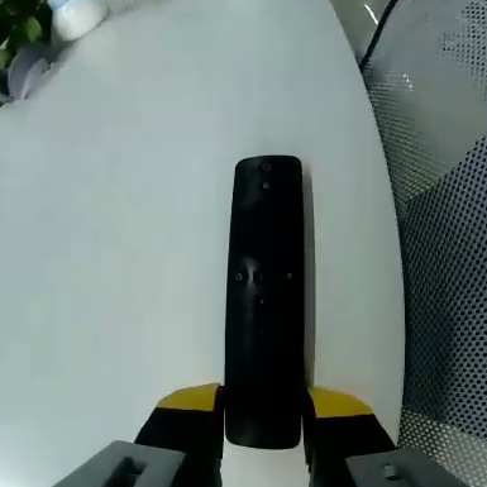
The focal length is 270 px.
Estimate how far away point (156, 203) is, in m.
0.164
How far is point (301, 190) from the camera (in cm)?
12.8
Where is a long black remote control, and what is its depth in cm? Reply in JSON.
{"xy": [266, 383], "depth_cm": 10.7}
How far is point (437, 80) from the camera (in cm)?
12.6
